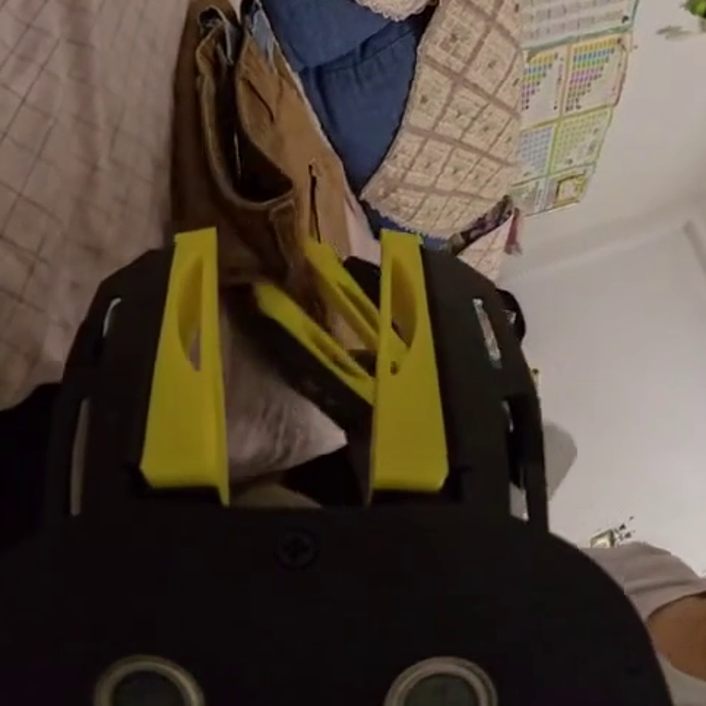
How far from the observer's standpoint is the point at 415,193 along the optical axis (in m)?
1.93

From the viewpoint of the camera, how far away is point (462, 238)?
9.652ft

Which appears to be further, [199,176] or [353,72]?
[353,72]

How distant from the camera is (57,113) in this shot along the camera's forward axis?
9.32 inches

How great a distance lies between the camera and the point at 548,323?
4.83 metres

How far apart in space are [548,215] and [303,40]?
13.004 feet

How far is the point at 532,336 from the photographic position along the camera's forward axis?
190.10 inches

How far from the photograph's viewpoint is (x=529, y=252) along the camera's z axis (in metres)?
4.72

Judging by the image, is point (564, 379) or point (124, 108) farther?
point (564, 379)

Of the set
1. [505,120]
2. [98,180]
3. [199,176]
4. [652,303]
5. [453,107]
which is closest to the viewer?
[98,180]

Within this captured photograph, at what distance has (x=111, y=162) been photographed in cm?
30.9

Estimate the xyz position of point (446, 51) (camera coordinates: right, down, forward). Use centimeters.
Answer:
(41.2, -115.3, 131.0)

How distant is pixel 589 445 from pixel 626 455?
1.591 feet

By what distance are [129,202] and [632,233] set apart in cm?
591.6

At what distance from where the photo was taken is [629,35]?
6.428 feet

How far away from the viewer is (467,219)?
2511 millimetres

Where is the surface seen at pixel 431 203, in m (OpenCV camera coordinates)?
(0.435, -0.771, 2.074)

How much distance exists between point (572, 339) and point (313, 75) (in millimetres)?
4541

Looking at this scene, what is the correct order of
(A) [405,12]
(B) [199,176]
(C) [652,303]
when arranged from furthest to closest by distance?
(C) [652,303] → (A) [405,12] → (B) [199,176]

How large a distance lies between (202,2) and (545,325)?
16.685ft

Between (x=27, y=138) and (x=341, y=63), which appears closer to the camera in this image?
(x=27, y=138)

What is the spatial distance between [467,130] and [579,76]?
61.89 inches

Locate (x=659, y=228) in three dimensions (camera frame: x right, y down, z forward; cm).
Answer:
(416.4, -133.0, 452.4)
